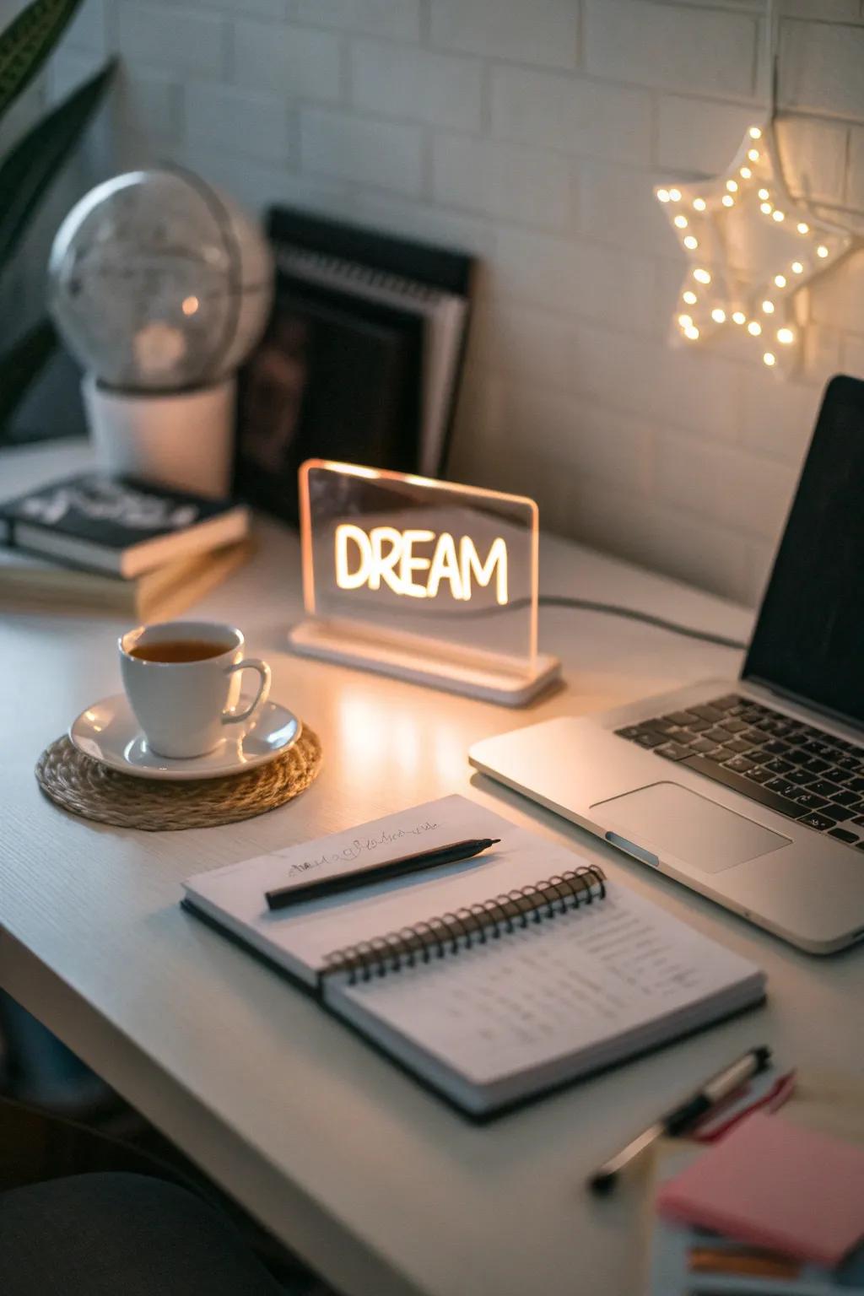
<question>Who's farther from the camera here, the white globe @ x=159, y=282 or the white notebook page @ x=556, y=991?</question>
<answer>the white globe</answer>
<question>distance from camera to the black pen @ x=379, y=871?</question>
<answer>~4.3 ft</answer>
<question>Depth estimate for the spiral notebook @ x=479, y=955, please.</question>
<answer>~4.1 ft</answer>
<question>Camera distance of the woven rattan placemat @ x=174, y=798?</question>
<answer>~4.8 ft</answer>
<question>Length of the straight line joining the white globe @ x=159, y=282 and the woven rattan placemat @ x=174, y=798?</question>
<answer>~2.0 ft</answer>
